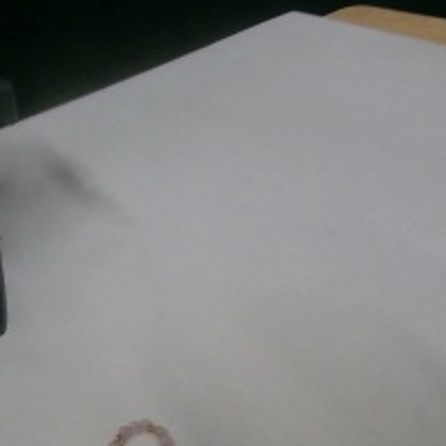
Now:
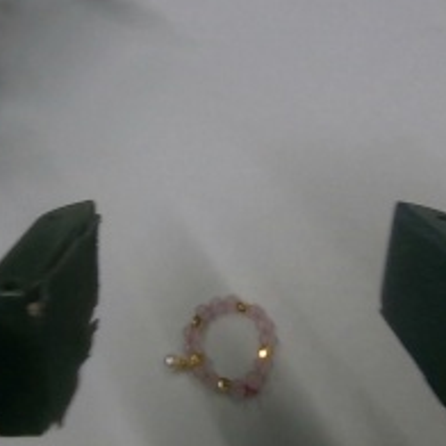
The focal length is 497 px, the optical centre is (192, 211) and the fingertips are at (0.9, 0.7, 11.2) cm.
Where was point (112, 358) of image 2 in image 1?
out of view
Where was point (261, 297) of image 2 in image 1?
[167, 421]
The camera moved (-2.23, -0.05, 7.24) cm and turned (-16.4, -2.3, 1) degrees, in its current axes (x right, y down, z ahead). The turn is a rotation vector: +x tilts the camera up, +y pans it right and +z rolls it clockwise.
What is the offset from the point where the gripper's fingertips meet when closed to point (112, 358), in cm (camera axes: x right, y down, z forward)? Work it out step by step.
Match in image 1: out of view, so can't triangulate
Depth ≈ 15.0 cm
Right of the camera = (x - centre x) · depth / focal length = (112 - 192) · 15.0 / 497 = -2.4 cm
Down from the camera = (y - centre y) · depth / focal length = (358 - 211) · 15.0 / 497 = 4.4 cm
Offset = (right, down, depth) - fingertips = (-2.4, 4.4, 15.0) - (0.9, 0.7, 11.2) = (-3.3, 3.7, 3.8) cm
Is that point where the fingertips would close? no
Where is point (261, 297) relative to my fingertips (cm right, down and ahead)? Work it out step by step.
Match in image 1: (167, 421)
Lens distortion: small
Without the rotation = (167, 421) rotated by (16.4, 2.3, -1) degrees = (190, 268)
Shift in x = 190 - 261 = -71 px
Pixels from centre = 190 - 192 = -2 px
Depth = (focal length · move right - pixels from centre · move ahead) / shift = (497 · (-2.23) - (-2) · 7.24) / (-71) = (-1108.31 - (-14.48)) / (-71) = -1093.83 / (-71) = 15.4 cm
Right of the camera = (x - centre x) · depth / focal length = (261 - 192) · 15.4 / 497 = 2.1 cm
Down from the camera = (y - centre y) · depth / focal length = (297 - 211) · 15.4 / 497 = 2.7 cm
Offset = (right, down, depth) - fingertips = (2.1, 2.7, 15.4) - (0.9, 0.7, 11.2) = (1.2, 2.0, 4.2) cm
Is that point where the fingertips would close? no
